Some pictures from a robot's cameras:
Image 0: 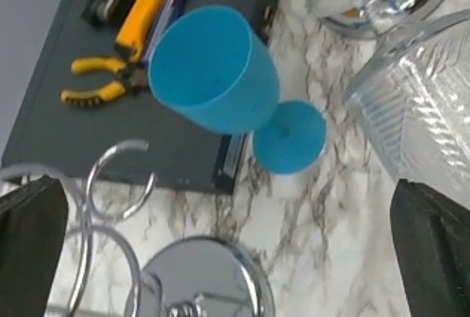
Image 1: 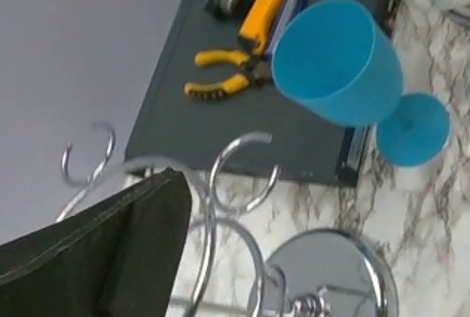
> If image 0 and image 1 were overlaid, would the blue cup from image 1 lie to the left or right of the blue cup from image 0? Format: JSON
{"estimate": "right"}
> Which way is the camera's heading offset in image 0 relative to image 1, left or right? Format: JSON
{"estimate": "right"}
